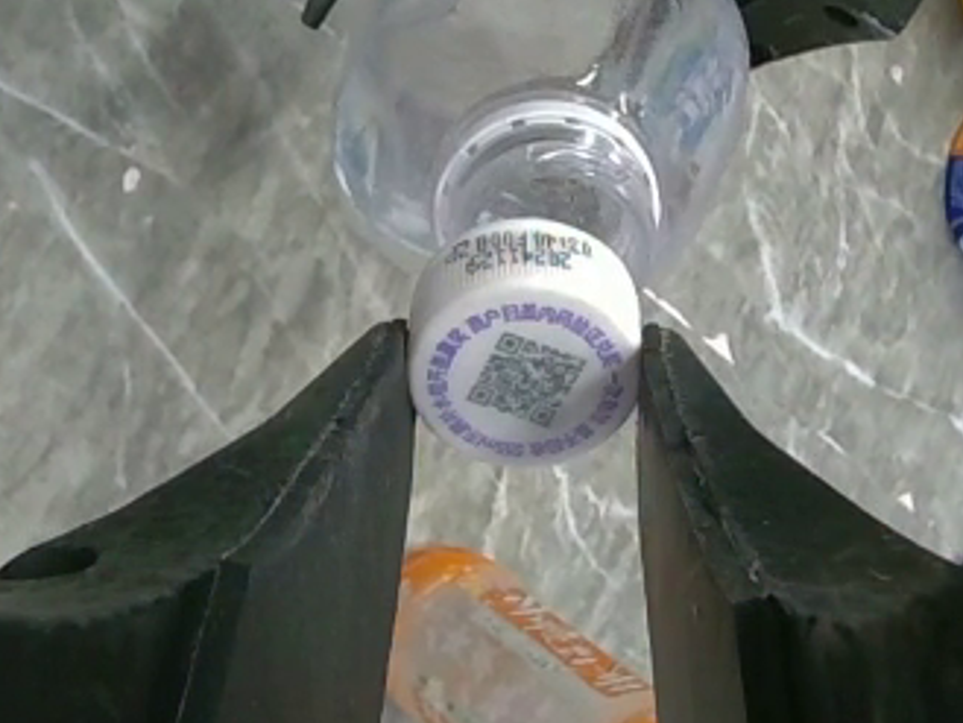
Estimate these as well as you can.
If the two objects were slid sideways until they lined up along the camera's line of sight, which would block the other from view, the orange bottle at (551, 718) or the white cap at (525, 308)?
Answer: the white cap
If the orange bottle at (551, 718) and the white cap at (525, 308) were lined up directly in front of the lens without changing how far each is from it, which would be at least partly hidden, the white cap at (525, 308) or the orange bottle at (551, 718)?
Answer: the orange bottle
